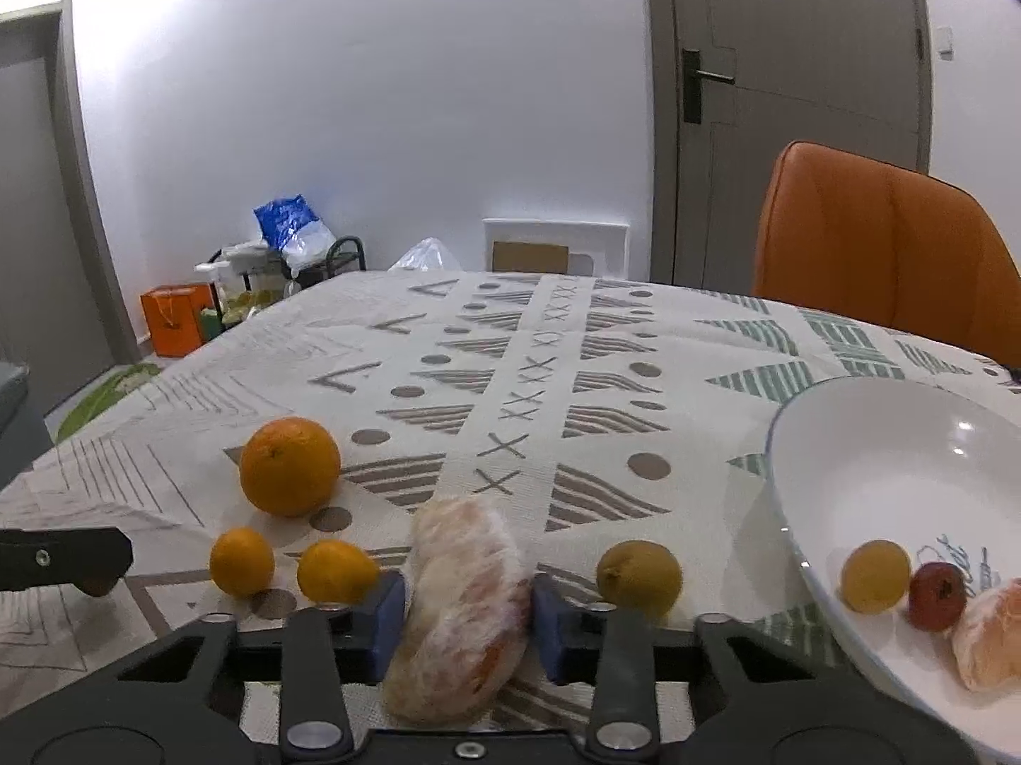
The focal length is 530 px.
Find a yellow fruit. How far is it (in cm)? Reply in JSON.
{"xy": [292, 460], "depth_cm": 20.2}
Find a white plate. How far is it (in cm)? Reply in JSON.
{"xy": [908, 464], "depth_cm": 19.0}
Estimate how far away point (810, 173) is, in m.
0.49
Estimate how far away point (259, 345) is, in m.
0.38
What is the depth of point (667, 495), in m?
0.21
